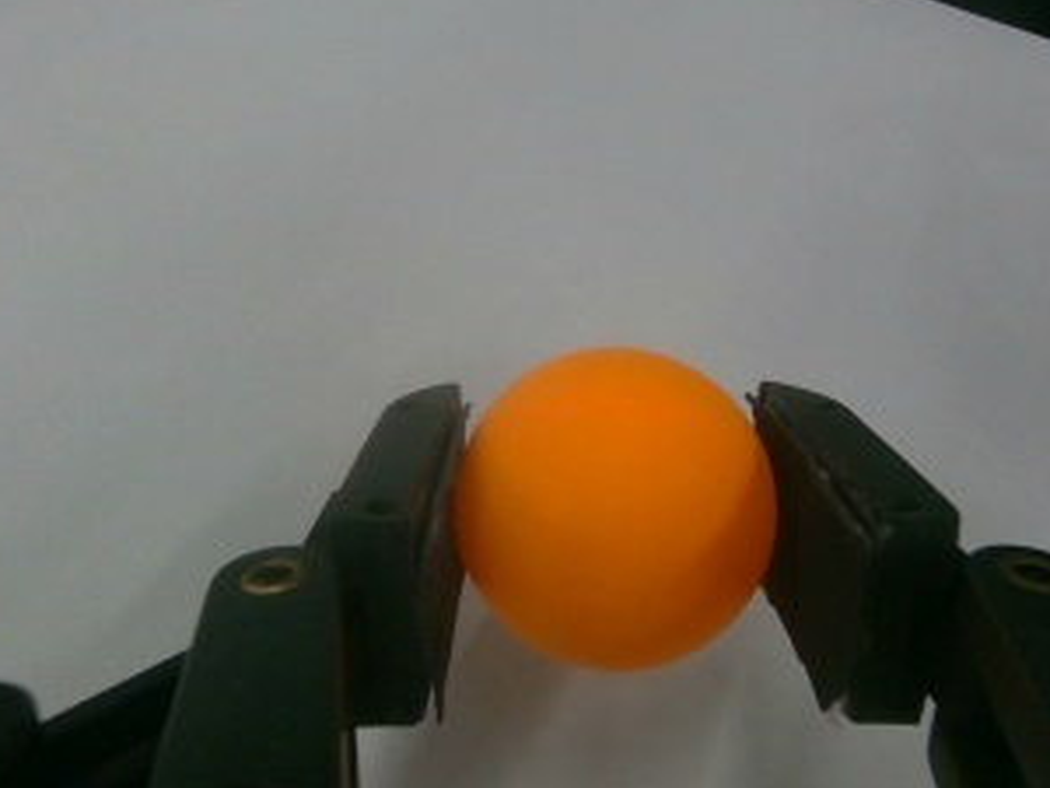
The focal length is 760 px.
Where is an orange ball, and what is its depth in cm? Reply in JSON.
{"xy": [614, 506], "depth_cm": 6.8}
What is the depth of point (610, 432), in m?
0.070
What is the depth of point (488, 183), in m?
0.188
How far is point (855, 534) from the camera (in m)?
0.068
